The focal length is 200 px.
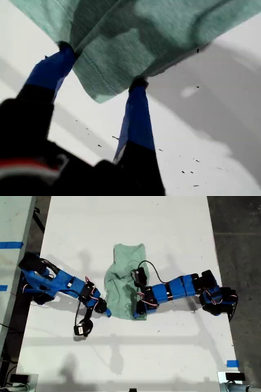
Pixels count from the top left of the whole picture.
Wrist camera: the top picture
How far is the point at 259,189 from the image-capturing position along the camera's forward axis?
0.197 m

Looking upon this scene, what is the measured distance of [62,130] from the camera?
0.780 feet

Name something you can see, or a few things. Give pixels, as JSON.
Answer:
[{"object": "tshirt", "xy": [155, 36]}]

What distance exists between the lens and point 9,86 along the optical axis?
0.216m

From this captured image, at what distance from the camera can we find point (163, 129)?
0.599 feet
